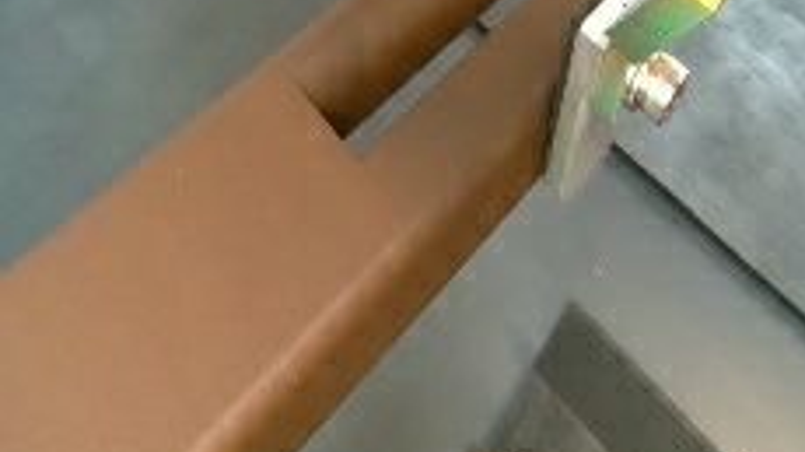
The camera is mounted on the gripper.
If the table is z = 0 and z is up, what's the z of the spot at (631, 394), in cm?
Its height is 3.0 cm.
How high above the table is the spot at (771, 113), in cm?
Its height is 5.9 cm.
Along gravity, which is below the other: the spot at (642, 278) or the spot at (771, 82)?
It's the spot at (642, 278).
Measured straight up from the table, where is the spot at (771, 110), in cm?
It's 6.0 cm up.
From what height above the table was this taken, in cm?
The camera is at 32.4 cm.
